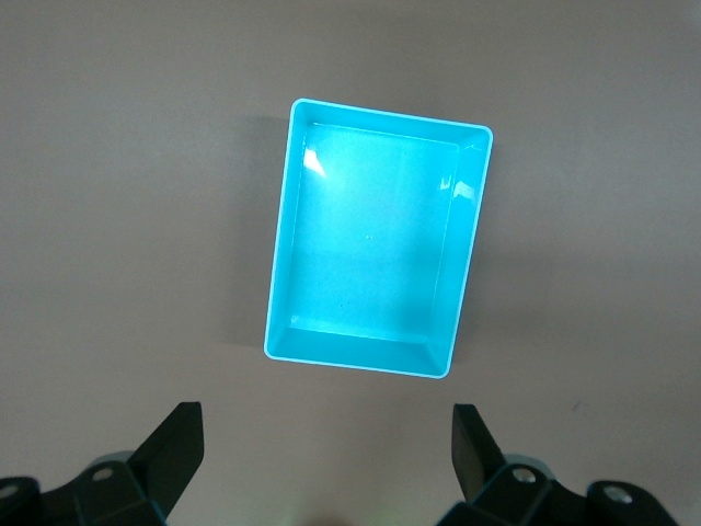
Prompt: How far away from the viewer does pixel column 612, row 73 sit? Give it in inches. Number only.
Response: 23.4

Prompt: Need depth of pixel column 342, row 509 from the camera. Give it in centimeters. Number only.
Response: 69.8

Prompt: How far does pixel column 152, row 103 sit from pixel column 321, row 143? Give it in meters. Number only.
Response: 0.237

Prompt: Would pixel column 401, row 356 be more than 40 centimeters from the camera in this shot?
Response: Yes.

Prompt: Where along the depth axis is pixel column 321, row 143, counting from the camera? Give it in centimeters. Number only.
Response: 59.8

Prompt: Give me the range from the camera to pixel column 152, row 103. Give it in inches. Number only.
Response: 22.8

